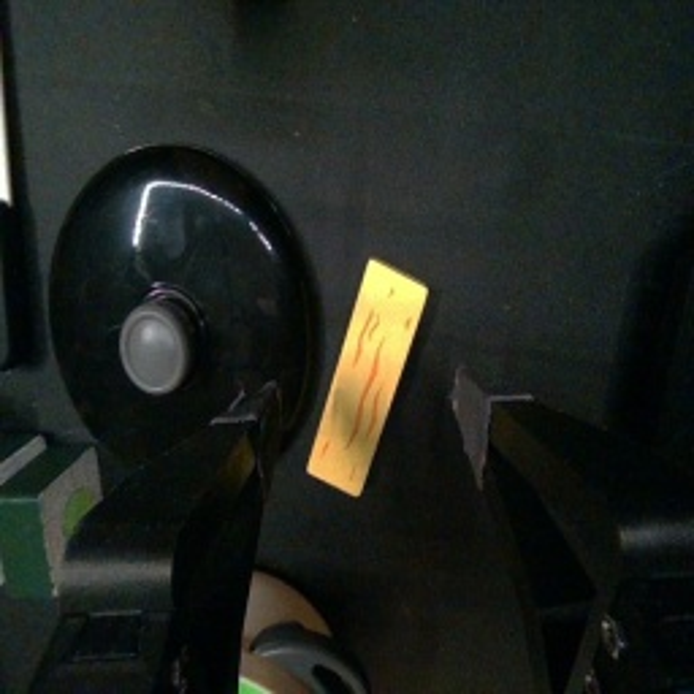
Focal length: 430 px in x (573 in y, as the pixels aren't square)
From the camera's view, to catch the flat yellow block @ (372,340) before it topples sideways into the black lid, put the support on its left or right side?
left

Held up as a printed transparency and seen from its reverse side, which side of the flat yellow block @ (372,340) would the black lid be on, left or right?
right

